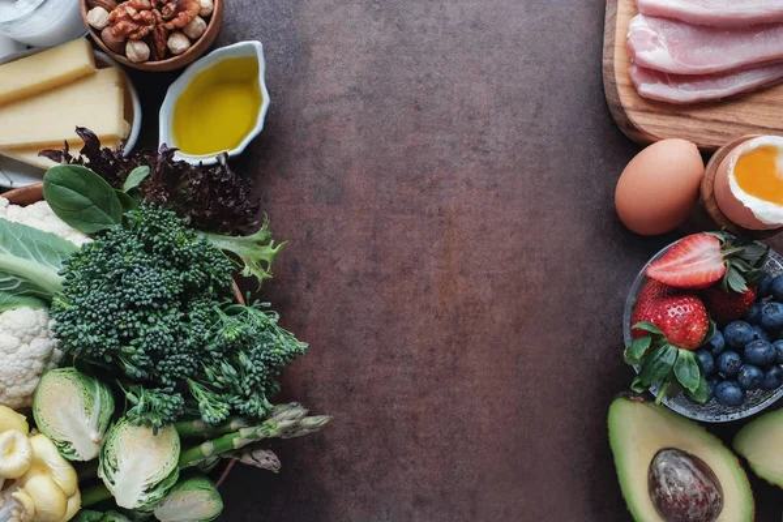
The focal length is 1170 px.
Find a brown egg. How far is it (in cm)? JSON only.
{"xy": [659, 187], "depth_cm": 63.8}
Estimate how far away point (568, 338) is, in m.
0.680
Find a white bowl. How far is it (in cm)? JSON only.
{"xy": [189, 77], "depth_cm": 65.8}
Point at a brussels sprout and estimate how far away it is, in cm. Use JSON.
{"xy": [73, 411], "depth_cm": 57.3}
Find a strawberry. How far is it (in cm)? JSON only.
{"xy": [709, 262], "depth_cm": 61.5}
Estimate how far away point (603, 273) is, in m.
0.683
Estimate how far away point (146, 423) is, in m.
0.574
